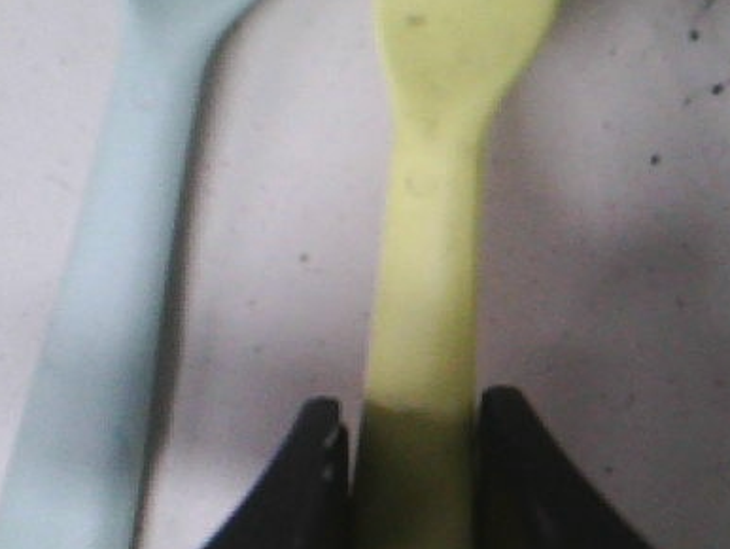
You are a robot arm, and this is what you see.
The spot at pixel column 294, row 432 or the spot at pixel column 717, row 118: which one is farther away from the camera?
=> spot at pixel column 717, row 118
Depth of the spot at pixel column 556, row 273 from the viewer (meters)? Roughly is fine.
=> 0.14
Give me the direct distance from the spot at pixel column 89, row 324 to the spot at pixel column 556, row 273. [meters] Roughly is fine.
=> 0.07
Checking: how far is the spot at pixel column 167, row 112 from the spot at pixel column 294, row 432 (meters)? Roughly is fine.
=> 0.05
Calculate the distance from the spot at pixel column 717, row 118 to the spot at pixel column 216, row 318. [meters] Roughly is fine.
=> 0.08
